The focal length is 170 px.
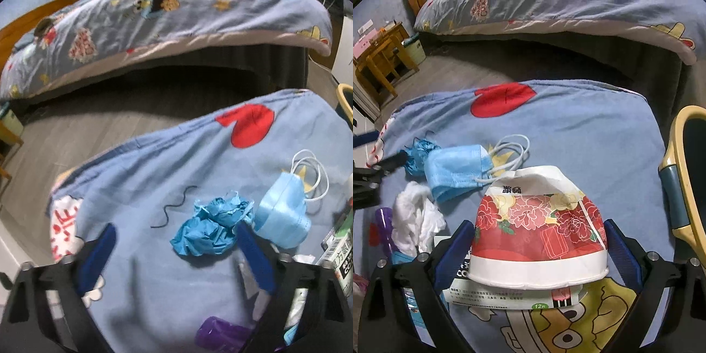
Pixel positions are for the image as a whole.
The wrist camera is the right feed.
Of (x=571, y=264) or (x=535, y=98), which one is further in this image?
(x=535, y=98)

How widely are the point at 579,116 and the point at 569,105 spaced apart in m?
0.021

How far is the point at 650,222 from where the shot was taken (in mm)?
132

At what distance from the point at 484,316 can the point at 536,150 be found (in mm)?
190

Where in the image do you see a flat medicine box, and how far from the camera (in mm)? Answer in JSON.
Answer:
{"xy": [510, 296], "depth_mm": 112}

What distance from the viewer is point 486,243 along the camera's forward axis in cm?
9.9

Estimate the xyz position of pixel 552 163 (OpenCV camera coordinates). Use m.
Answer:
(0.024, -0.013, 0.173)

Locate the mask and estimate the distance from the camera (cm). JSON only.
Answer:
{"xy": [456, 168], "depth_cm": 16.4}

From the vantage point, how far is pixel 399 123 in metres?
0.230

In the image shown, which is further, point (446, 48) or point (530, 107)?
point (446, 48)

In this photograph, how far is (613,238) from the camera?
0.088m

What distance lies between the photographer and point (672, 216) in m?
0.120

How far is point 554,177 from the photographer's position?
10.5 cm

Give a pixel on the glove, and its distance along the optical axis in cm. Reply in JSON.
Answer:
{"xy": [419, 153], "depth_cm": 17.7}

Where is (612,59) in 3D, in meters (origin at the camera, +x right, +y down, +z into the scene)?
(0.221, -0.319, 0.328)

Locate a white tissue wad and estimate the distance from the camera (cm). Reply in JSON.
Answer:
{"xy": [414, 217], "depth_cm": 14.9}

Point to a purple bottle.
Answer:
(384, 225)

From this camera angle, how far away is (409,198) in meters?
0.148

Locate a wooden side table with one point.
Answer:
(382, 62)

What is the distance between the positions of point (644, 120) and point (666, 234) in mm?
146

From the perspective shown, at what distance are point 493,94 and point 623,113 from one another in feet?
0.582

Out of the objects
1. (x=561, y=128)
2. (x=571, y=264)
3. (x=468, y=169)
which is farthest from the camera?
(x=561, y=128)

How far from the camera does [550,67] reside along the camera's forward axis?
1.946 feet
